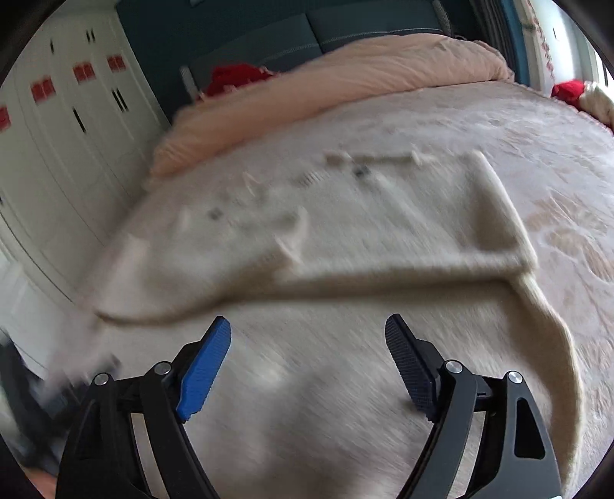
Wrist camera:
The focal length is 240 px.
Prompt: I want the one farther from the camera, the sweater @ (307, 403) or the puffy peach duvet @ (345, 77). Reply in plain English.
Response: Between the sweater @ (307, 403) and the puffy peach duvet @ (345, 77), the greater distance from the camera belongs to the puffy peach duvet.

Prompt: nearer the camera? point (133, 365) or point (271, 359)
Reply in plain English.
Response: Between point (133, 365) and point (271, 359), the lens is nearest to point (271, 359).

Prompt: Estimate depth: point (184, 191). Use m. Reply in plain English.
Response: The distance from the camera to point (184, 191) is 0.544 m.

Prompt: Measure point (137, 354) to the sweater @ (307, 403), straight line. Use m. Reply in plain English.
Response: The actual distance between point (137, 354) and the sweater @ (307, 403) is close to 0.199 m.

